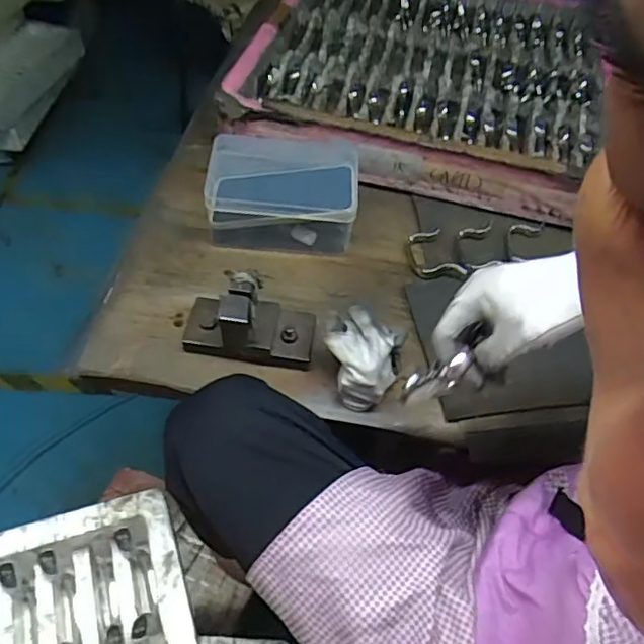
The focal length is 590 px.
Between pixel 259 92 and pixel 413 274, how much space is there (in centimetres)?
40.3

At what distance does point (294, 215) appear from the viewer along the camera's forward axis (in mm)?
681

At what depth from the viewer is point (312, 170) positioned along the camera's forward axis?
73.4 centimetres

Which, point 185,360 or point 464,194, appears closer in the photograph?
point 185,360

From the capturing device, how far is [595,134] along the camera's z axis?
85.7 cm

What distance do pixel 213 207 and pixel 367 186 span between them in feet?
0.799

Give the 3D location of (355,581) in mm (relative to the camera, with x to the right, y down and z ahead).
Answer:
(26, 198, 447)

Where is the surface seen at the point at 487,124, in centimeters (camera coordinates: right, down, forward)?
(23.8, -28.4, 84.0)

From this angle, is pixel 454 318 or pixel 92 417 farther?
pixel 92 417

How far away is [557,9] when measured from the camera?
43.50 inches

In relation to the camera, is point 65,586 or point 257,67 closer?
point 65,586

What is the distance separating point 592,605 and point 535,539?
0.228m

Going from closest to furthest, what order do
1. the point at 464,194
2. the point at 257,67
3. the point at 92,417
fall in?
the point at 464,194 < the point at 257,67 < the point at 92,417

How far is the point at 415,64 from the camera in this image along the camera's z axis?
3.369 ft

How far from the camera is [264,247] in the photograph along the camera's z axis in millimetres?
729

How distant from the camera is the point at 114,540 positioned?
549 millimetres

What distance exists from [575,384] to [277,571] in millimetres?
356

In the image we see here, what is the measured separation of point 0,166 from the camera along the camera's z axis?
2017mm

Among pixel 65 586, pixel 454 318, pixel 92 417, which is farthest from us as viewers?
pixel 92 417

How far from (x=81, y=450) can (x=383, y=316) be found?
1.012 m

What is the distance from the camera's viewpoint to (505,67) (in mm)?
970

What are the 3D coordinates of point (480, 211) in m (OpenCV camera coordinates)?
(0.214, -0.150, 0.790)

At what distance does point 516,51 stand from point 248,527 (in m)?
0.902
